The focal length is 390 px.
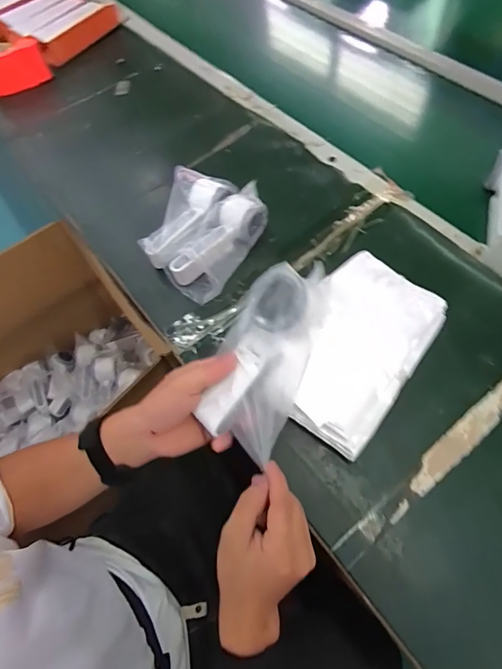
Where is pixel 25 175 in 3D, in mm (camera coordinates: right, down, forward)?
(-1027, -725, 1782)

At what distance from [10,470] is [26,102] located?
2.839 feet

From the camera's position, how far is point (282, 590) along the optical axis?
1.061 ft

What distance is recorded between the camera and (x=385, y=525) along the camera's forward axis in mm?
422

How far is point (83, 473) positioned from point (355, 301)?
0.363 m

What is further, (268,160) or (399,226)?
(268,160)

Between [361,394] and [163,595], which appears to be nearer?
[361,394]

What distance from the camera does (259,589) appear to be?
12.33 inches

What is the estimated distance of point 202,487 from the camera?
0.595m

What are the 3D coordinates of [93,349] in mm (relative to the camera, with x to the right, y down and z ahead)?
(-393, 38, 972)

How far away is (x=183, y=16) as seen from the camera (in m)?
1.699

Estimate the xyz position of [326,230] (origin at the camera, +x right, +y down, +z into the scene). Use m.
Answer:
(0.118, -0.161, 0.607)

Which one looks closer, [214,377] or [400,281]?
[214,377]

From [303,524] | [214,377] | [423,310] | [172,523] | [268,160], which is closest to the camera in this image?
[303,524]

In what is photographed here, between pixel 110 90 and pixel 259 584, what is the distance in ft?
3.159

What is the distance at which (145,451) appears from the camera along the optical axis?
1.276 feet

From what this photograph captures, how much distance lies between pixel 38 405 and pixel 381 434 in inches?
32.66

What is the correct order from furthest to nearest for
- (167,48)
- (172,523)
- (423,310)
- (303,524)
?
(167,48) → (172,523) → (423,310) → (303,524)

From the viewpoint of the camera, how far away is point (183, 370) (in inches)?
15.00

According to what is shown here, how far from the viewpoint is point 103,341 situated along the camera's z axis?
3.579ft

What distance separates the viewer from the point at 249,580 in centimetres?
31.6

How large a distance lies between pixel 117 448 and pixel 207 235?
0.331 metres

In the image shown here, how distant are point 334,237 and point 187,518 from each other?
475 millimetres
